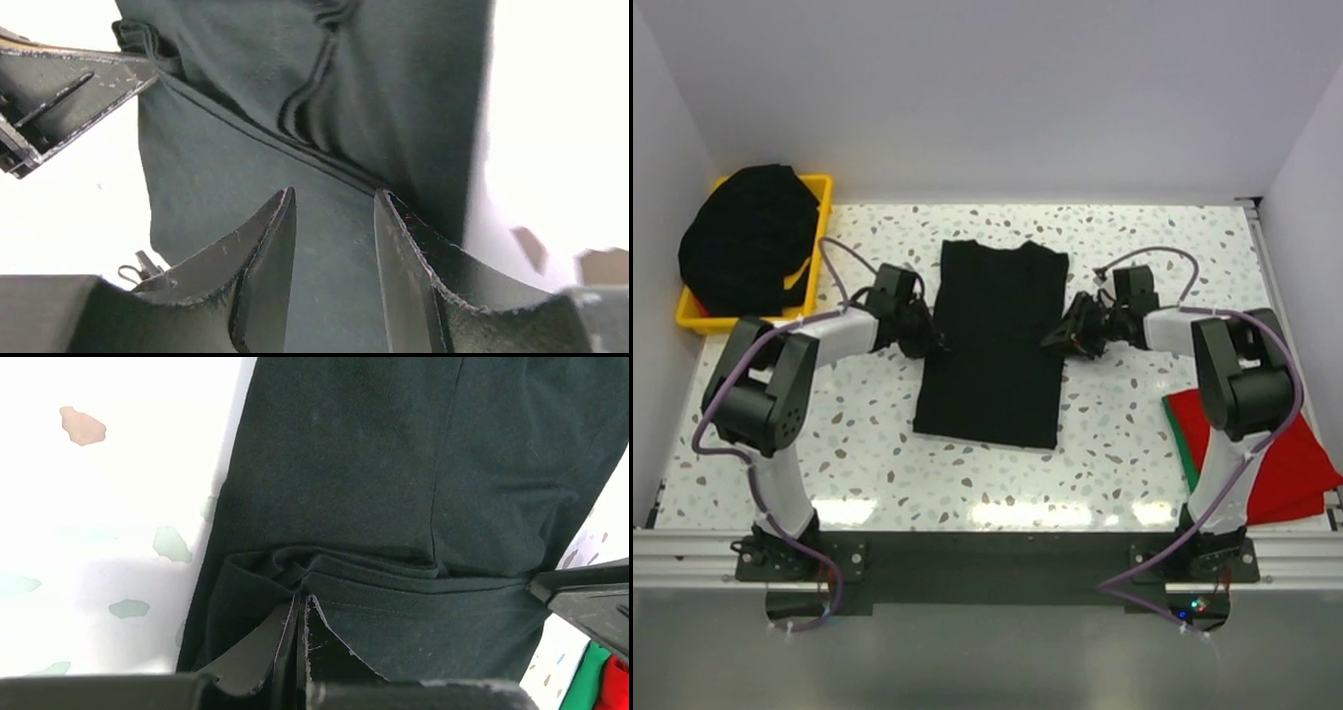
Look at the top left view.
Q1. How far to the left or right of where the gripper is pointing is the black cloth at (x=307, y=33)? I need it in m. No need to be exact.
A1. 0.01m to the left

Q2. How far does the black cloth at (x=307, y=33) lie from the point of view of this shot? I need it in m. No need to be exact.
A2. 0.15m

